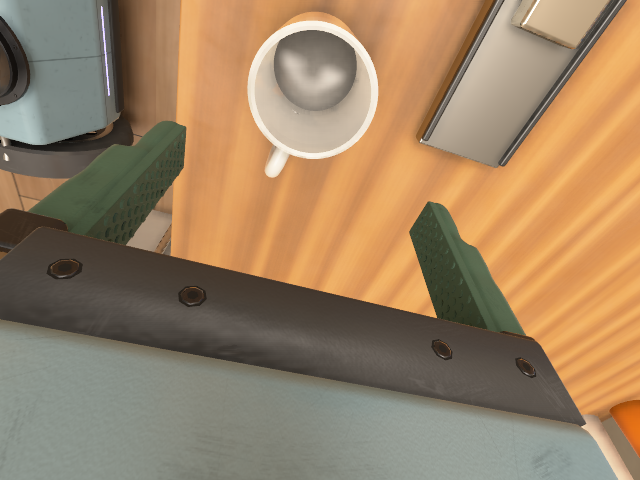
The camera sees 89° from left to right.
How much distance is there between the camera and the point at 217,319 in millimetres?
56

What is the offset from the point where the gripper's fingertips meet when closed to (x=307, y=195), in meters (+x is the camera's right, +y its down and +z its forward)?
(-0.008, -0.020, 0.181)

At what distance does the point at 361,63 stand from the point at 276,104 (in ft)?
0.22

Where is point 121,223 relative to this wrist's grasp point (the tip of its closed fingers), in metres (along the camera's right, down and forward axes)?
(-0.053, 0.021, -0.055)

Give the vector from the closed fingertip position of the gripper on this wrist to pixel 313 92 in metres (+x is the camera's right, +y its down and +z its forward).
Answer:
(-0.001, -0.093, 0.113)

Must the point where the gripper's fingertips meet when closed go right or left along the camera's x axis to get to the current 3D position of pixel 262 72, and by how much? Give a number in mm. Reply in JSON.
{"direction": "left", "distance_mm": 31}

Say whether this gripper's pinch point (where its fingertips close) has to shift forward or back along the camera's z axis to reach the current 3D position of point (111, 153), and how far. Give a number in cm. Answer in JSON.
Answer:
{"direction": "back", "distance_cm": 4.8}

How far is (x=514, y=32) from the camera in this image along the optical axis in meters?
0.23

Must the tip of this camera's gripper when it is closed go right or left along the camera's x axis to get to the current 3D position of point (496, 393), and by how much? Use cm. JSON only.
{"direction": "right", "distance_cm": 3.9}

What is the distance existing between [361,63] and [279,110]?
0.214 feet

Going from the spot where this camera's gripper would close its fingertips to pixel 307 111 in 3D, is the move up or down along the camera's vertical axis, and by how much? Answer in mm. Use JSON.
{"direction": "up", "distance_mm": 81}

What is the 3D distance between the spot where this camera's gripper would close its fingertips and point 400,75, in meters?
0.17

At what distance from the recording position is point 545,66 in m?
0.24

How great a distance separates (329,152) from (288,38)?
0.329ft

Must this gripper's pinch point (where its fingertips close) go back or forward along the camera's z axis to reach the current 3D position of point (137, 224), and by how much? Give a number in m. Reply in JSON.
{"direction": "back", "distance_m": 0.044}

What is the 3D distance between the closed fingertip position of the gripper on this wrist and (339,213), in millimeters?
196

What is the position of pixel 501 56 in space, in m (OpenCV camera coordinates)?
(0.133, -0.134, 0.239)

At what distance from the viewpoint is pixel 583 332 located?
474mm

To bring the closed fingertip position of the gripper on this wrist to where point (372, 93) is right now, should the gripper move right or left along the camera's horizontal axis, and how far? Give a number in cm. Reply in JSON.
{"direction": "right", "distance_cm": 3.5}

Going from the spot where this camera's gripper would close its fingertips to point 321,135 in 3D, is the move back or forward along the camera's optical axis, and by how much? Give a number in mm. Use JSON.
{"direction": "forward", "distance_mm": 83}
